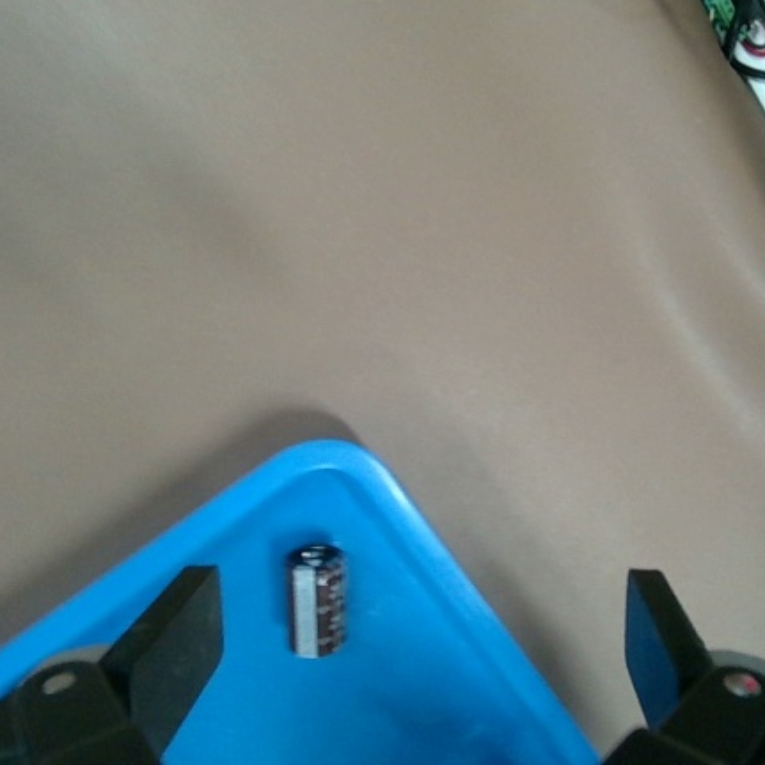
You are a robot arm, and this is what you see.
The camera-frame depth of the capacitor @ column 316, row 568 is 34.0 cm.
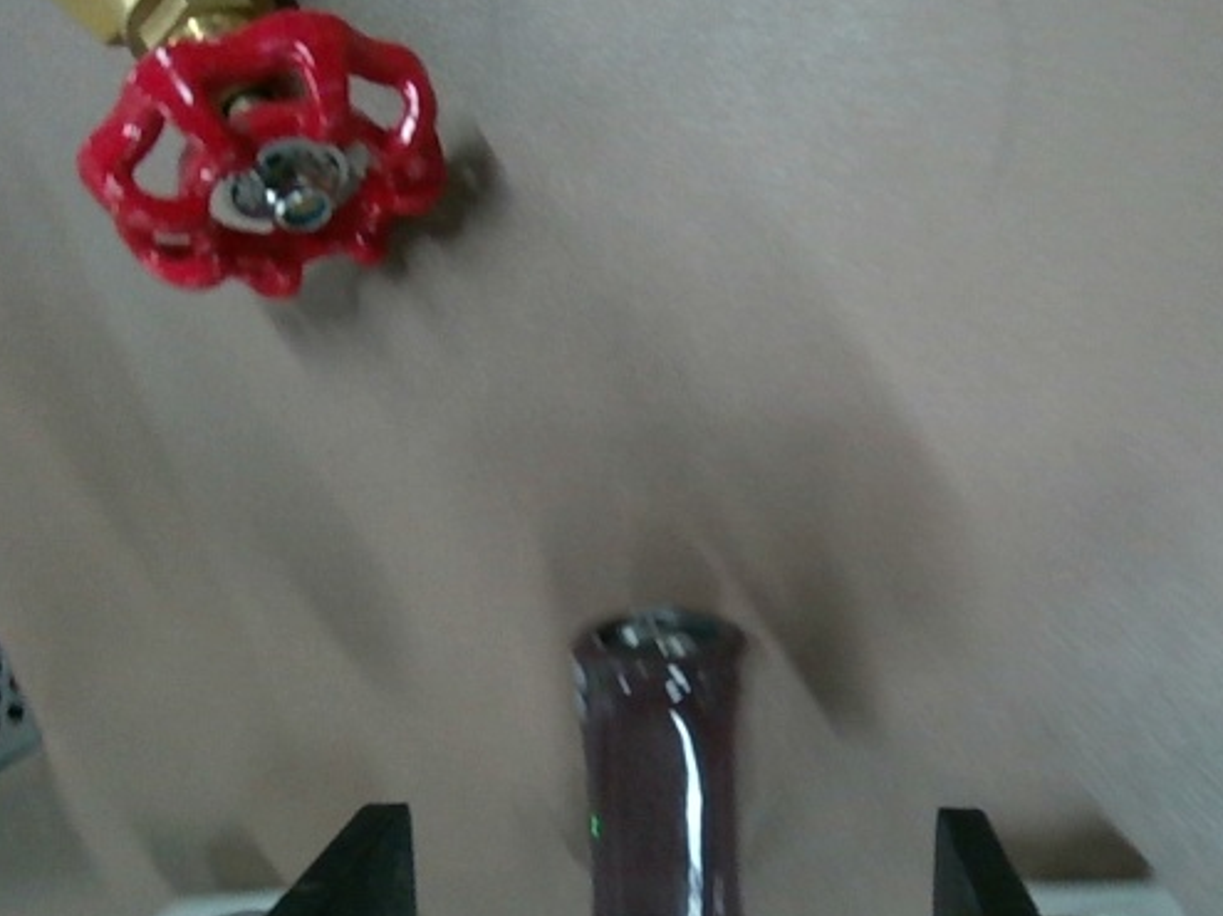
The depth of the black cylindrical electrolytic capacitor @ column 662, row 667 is 16.0 cm.
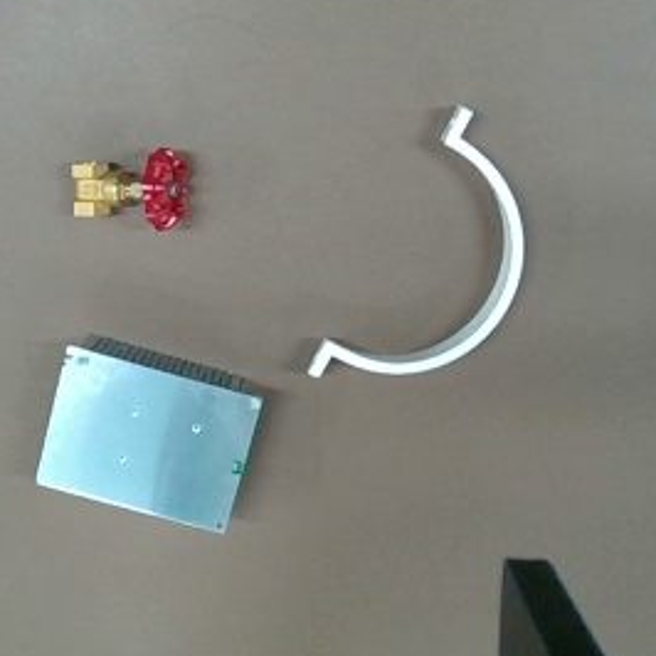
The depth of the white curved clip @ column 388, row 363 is 62.4 cm.
